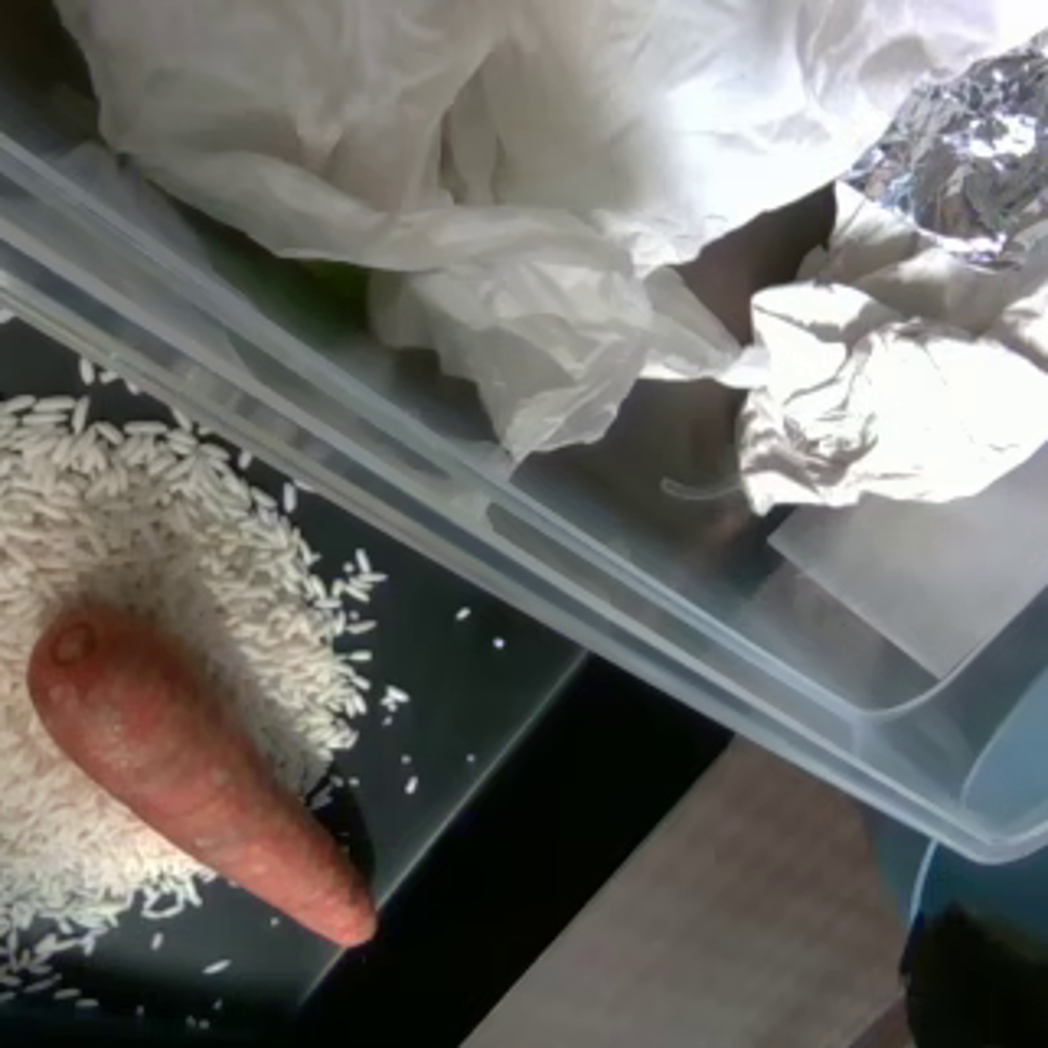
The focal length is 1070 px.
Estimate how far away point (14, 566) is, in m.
0.19
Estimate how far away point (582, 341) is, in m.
0.16
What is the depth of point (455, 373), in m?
0.17
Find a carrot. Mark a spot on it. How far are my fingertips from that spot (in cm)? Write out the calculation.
Where the fingertips would meet: pixel (399, 964), depth ≈ 9.5 cm
Carrot: pixel (135, 719), depth ≈ 18.1 cm
Forward = object depth - fingertip depth = 18.1 - 9.5 = 8.6 cm
Right of the fingertips ≈ -4.6 cm
Down from the fingertips ≈ -1.1 cm
Distance = √(forward² + right² + down²) = √(8.6² + (-4.6)² + (-1.1)²) = 9.8 cm
